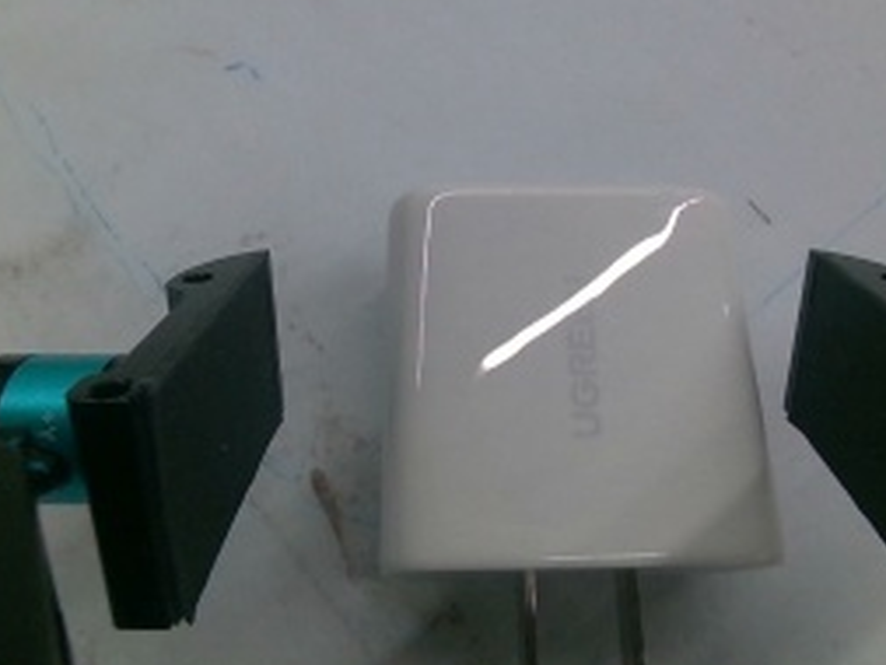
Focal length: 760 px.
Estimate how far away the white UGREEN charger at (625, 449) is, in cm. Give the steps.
Physical span ≈ 4.5 cm
Edges: (386, 449), (765, 449)
Span in the image = 765 - 386 = 379 px
Distance = focal length · physical span / span in the image = 760 · 4.5 / 379 = 9.0 cm
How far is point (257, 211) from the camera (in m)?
0.129
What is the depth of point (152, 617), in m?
0.069
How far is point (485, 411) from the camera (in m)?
0.090
